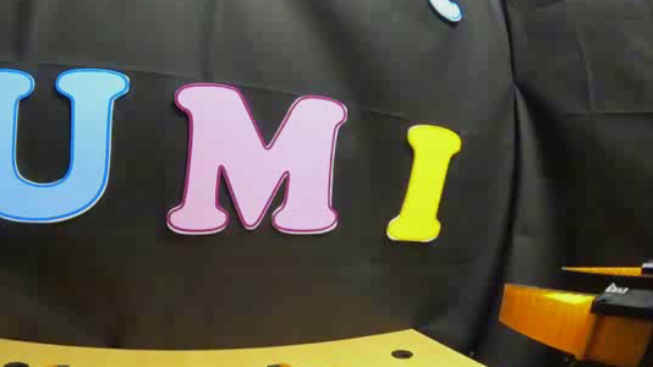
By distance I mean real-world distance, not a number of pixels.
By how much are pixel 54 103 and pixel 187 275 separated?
1.472ft

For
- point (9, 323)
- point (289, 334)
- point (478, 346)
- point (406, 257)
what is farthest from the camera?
point (478, 346)

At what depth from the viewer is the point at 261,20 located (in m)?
0.73

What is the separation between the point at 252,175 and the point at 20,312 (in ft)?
1.83

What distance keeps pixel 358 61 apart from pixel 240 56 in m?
0.28

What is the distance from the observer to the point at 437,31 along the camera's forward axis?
0.97 m

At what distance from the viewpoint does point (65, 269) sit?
0.58m

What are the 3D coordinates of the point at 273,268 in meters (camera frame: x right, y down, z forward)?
(-0.104, 0.198, 0.789)

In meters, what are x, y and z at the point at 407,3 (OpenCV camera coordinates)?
(0.256, -0.516, 0.919)

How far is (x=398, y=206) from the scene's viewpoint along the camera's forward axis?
3.036ft

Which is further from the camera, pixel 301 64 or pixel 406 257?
pixel 406 257

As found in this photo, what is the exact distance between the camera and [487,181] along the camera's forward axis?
1072mm

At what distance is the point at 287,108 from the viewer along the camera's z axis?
768mm

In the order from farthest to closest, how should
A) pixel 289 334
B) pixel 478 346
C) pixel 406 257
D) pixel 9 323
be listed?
1. pixel 478 346
2. pixel 406 257
3. pixel 289 334
4. pixel 9 323

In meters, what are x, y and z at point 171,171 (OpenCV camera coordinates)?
(-0.275, -0.025, 0.662)

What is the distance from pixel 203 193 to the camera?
2.286 feet

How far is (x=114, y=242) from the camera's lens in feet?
2.04

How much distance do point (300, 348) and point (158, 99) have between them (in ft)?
2.24

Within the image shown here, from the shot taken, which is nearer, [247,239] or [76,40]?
[76,40]

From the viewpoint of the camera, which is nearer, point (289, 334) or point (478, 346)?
point (289, 334)

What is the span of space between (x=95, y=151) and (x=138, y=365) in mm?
474

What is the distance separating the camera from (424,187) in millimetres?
960

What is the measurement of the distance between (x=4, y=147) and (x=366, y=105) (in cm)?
73.7
